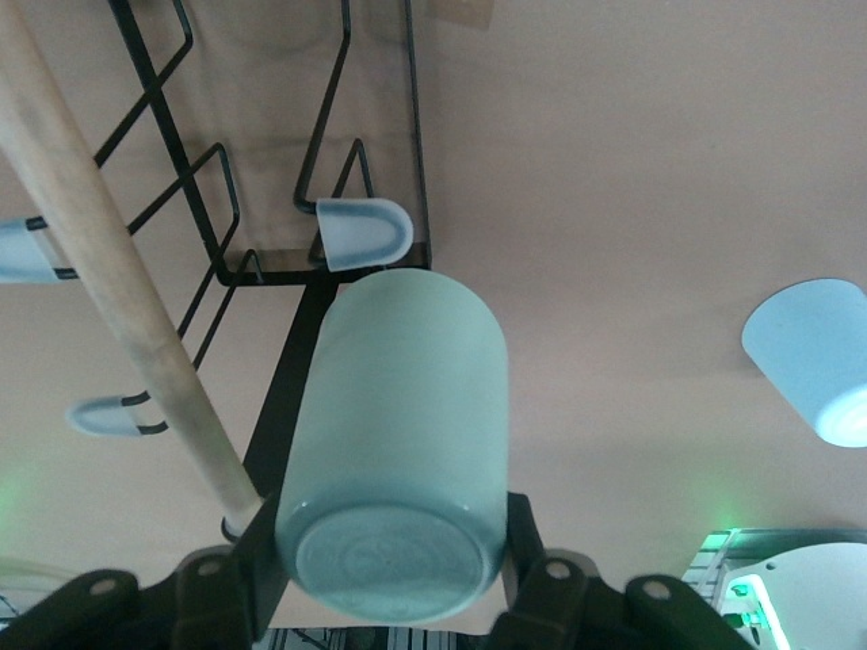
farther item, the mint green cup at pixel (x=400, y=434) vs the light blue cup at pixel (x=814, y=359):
light blue cup
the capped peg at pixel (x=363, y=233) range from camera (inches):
5.5
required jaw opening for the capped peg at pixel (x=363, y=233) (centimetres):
2.4
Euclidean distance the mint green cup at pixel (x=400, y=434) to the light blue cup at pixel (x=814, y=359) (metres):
0.287
